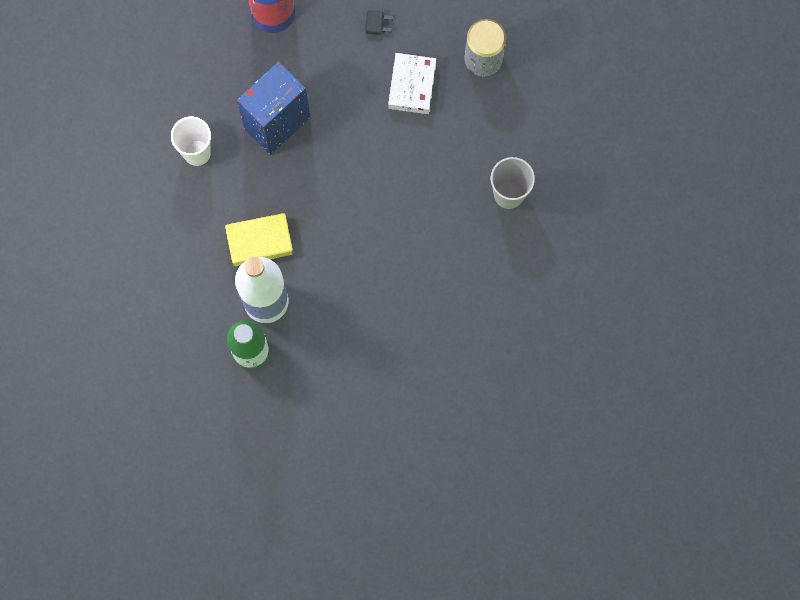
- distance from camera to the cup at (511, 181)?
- About 350 cm.
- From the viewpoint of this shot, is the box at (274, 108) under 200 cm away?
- no
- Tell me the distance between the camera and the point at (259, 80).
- About 335 cm.
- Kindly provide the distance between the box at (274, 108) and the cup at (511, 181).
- Somewhere around 44 cm.
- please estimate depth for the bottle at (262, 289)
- Roughly 325 cm.
